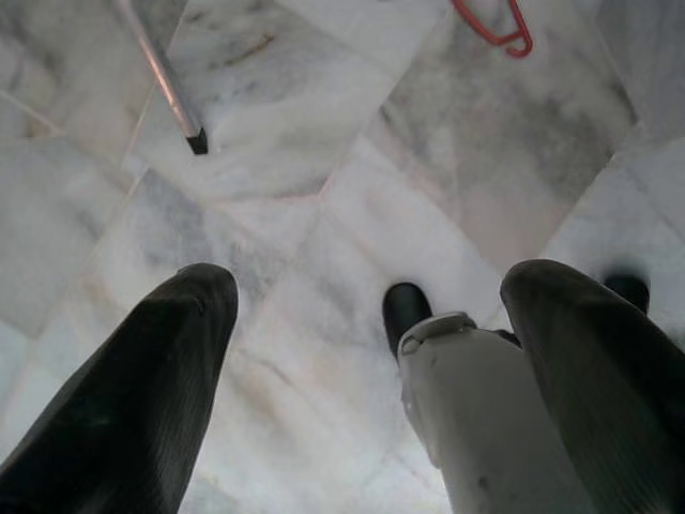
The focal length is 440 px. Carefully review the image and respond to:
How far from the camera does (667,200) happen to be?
0.608 meters

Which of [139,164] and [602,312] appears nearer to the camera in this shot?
[602,312]

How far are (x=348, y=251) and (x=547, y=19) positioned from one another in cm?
43.5

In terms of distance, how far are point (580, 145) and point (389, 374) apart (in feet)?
1.400

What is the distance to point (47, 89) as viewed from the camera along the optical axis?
669 millimetres

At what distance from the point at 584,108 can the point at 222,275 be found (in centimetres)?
67.3

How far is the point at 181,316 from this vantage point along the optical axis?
2.81 inches

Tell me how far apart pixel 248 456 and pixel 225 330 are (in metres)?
0.635

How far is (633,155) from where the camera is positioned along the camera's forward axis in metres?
0.611

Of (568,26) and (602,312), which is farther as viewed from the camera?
(568,26)

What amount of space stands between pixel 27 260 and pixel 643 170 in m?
0.929

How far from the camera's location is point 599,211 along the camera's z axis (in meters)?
0.614

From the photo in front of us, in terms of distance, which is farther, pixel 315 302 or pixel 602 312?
pixel 315 302

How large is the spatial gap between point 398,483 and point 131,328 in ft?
2.153

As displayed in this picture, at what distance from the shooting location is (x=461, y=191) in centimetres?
62.8

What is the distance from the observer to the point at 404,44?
2.075ft

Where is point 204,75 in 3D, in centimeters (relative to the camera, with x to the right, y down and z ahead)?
(-21.1, -27.1, 65.1)

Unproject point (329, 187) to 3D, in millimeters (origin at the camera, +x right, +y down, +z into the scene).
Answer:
(-24, -100, 640)

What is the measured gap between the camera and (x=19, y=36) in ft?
2.201

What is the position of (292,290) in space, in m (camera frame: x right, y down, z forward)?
(-0.078, 0.050, 0.642)

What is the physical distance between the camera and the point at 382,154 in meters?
0.635
